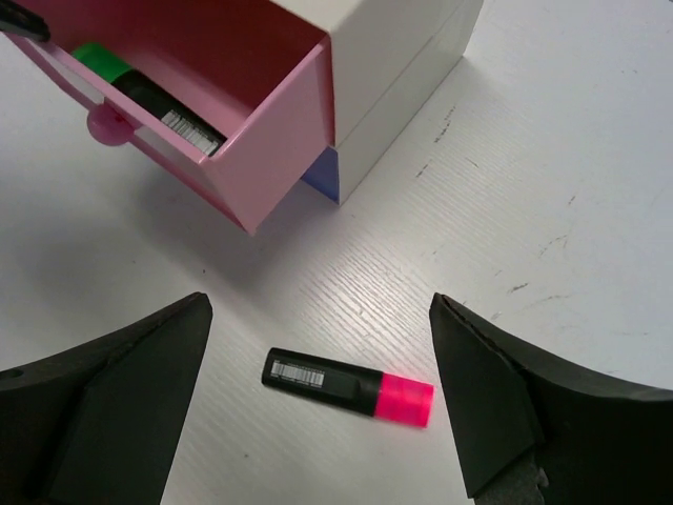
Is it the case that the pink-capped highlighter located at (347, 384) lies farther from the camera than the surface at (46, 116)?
no
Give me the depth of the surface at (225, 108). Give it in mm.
approximately 221 millimetres
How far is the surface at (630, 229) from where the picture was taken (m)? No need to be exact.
approximately 0.29 metres
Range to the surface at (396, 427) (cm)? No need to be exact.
approximately 26 centimetres
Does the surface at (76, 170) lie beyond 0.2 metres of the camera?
yes
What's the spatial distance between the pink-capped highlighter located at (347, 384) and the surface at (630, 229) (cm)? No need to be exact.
approximately 23 centimetres
